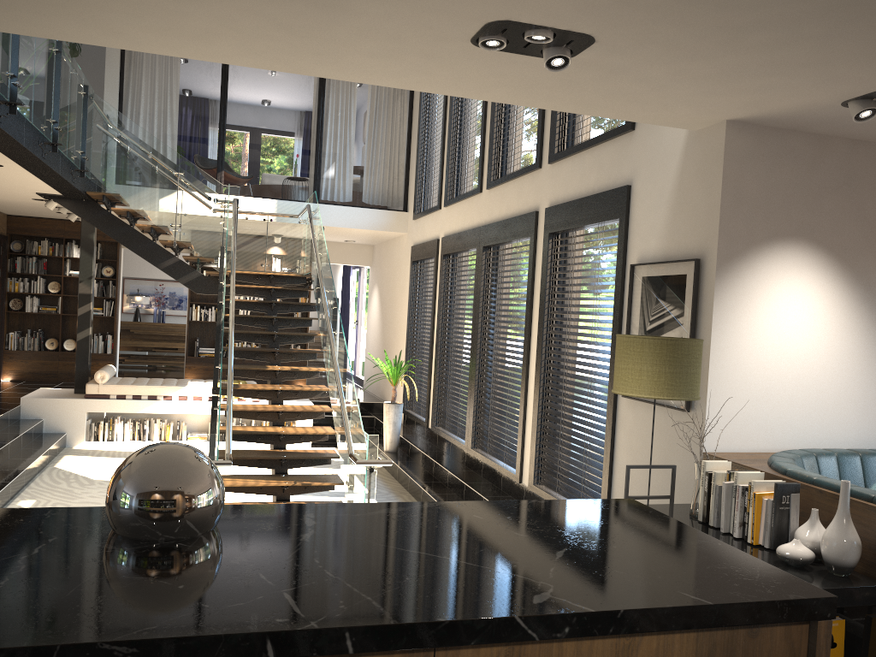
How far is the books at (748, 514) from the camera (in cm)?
363.0
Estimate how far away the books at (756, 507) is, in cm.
360.6
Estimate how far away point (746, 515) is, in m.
3.644
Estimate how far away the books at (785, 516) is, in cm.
351.2
